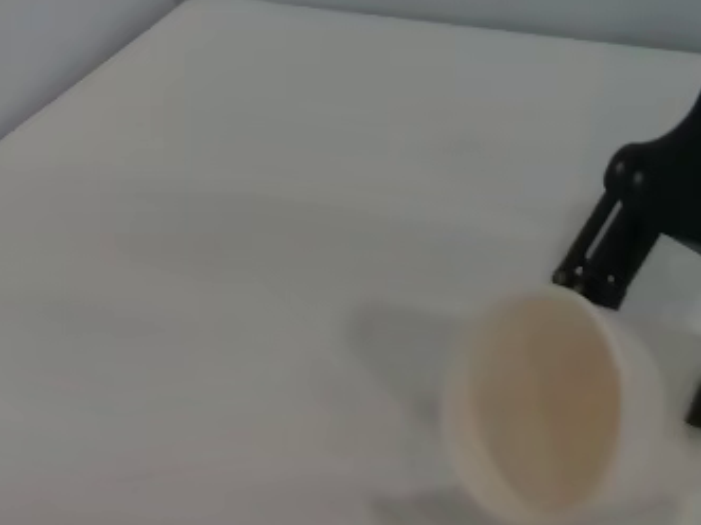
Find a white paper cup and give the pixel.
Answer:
[547, 411]

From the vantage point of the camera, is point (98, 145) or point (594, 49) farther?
point (594, 49)

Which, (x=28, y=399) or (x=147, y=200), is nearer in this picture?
(x=28, y=399)

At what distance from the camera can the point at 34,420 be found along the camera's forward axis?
1.654ft

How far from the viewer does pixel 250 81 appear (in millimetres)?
836

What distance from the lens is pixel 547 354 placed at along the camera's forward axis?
0.440m

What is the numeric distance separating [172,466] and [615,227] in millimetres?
184

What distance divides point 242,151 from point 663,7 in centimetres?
33.9

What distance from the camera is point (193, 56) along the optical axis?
2.849 ft

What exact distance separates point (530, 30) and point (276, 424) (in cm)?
50.7

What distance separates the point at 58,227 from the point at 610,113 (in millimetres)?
359

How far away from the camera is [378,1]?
951mm

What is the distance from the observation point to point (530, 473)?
0.438 meters

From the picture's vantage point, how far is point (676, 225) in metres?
0.431

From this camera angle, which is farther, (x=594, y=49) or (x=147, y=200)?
(x=594, y=49)

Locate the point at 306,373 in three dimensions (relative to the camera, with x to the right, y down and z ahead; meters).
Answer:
(-0.019, 0.047, 0.548)

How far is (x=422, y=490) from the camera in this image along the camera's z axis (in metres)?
0.485

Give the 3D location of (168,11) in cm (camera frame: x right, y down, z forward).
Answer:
(-13.5, -18.6, 96.2)
